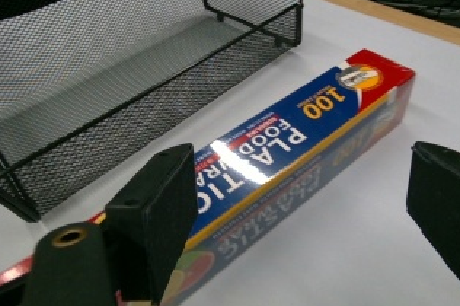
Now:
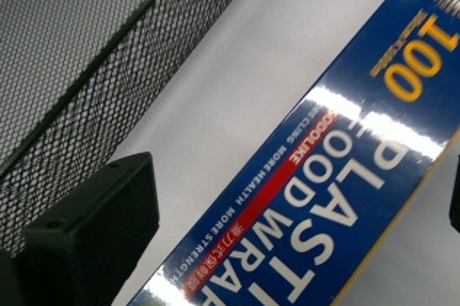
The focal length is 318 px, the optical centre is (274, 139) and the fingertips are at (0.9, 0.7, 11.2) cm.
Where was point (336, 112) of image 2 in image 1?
[275, 119]
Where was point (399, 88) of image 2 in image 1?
[310, 113]
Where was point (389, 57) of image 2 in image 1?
[308, 101]
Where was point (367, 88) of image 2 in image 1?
[293, 111]
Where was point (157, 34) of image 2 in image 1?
[191, 86]
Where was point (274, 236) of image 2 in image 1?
[228, 165]
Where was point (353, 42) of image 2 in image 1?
[291, 94]
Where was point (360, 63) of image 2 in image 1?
[292, 102]
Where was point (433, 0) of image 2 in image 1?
[336, 81]
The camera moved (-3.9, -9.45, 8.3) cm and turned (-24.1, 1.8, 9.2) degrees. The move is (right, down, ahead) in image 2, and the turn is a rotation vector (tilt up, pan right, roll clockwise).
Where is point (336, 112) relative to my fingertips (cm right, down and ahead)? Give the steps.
Same point in image 1: (275, 119)
Lens distortion: small
Without the rotation = (275, 119) rotated by (24.1, -1.8, -9.2) degrees = (249, -26)
Parallax in y = -26 − 112 = -138 px
Pixels from centre = -26 − 139 = -165 px
Depth = (focal length × move down − pixels from centre × move ahead) / parallax = (318 × (-9.45) − (-165) × 8.3) / (-138) = (-3005.1 − (-1369.5)) / (-138) = -1635.6 / (-138) = 11.9 cm
Right of the camera = (x − centre x) × depth / focal length = (336 − 274) × 11.9 / 318 = 2.3 cm
Down from the camera = (y − centre y) × depth / focal length = (112 − 139) × 11.9 / 318 = -1.0 cm
Offset = (right, down, depth) − fingertips = (2.3, -1.0, 11.9) − (0.9, 0.7, 11.2) = (1.4, -1.7, 0.7) cm
Would the fingertips close on that exact spot? maybe
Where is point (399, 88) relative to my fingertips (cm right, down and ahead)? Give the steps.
Same point in image 1: (310, 113)
Lens distortion: small
Without the rotation = (310, 113) rotated by (24.1, -1.8, -9.2) degrees = (287, -40)
Parallax in y = -40 − 88 = -128 px
Pixels from centre = -40 − 139 = -179 px
Depth = (focal length × move down − pixels from centre × move ahead) / parallax = (318 × (-9.45) − (-179) × 8.3) / (-128) = (-3005.1 − (-1485.7)) / (-128) = -1519.4 / (-128) = 11.9 cm
Right of the camera = (x − centre x) × depth / focal length = (399 − 274) × 11.9 / 318 = 4.7 cm
Down from the camera = (y − centre y) × depth / focal length = (88 − 139) × 11.9 / 318 = -1.9 cm
Offset = (right, down, depth) − fingertips = (4.7, -1.9, 11.9) − (0.9, 0.7, 11.2) = (3.8, -2.6, 0.7) cm
Would the fingertips close on that exact spot? no
